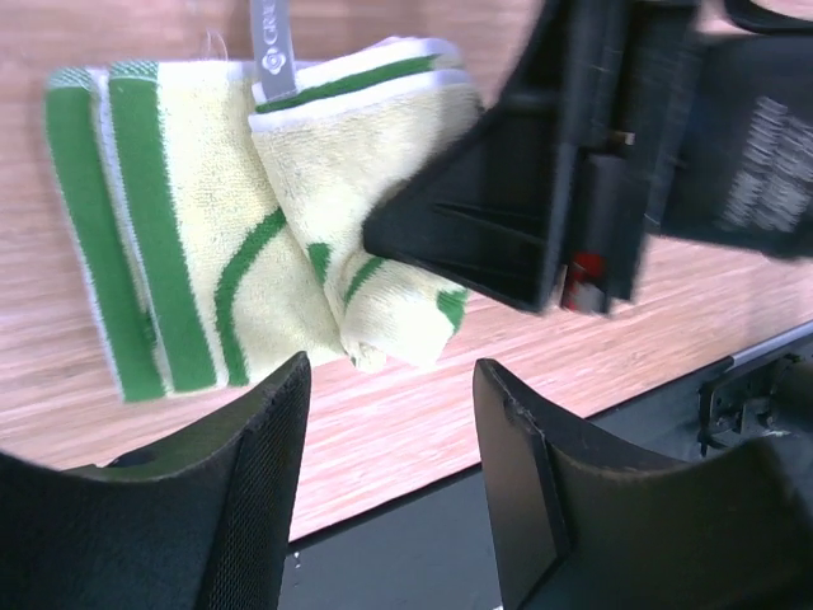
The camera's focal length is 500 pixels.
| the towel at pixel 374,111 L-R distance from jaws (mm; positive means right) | -7 |
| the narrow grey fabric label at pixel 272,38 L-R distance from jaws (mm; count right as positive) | -40 |
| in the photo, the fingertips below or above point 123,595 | above |
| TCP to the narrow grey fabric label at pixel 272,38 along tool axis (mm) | 89 |
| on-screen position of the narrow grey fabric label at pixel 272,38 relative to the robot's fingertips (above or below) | above |
